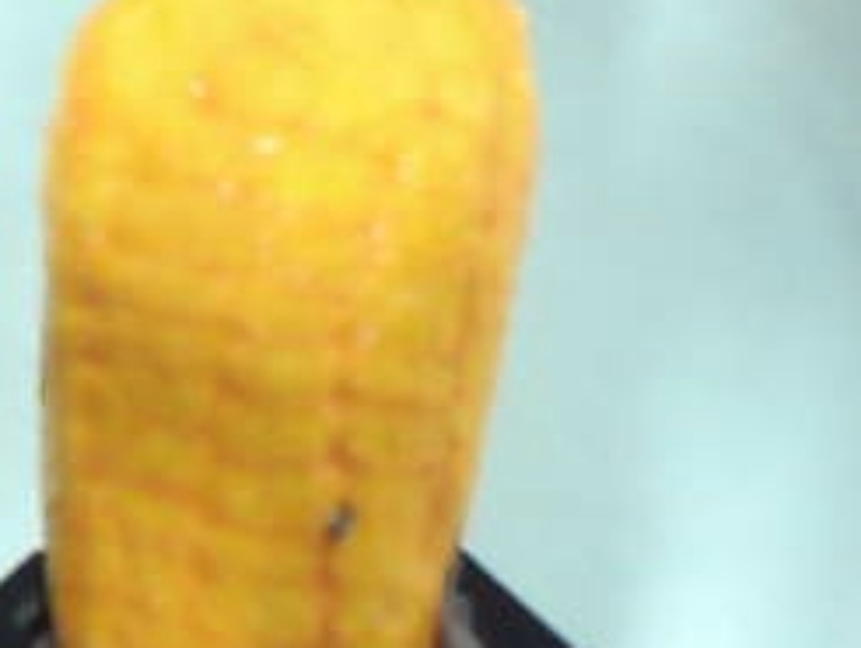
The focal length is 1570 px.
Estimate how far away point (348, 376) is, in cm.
10.3
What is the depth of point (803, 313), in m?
0.174
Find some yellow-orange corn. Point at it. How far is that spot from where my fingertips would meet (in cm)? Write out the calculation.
Where the fingertips would meet: pixel (243, 594), depth: about 13.4 cm
Yellow-orange corn: pixel (292, 155), depth: about 10.1 cm
Forward = object depth - fingertip depth = 10.1 - 13.4 = -3.3 cm
Right of the fingertips: about 0.3 cm
Down from the fingertips: about -3.4 cm
Distance = sqrt(forward^2 + right^2 + down^2) = sqrt((-3.3)^2 + 0.3^2 + (-3.4)^2) = 4.7 cm
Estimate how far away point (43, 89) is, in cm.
17.3
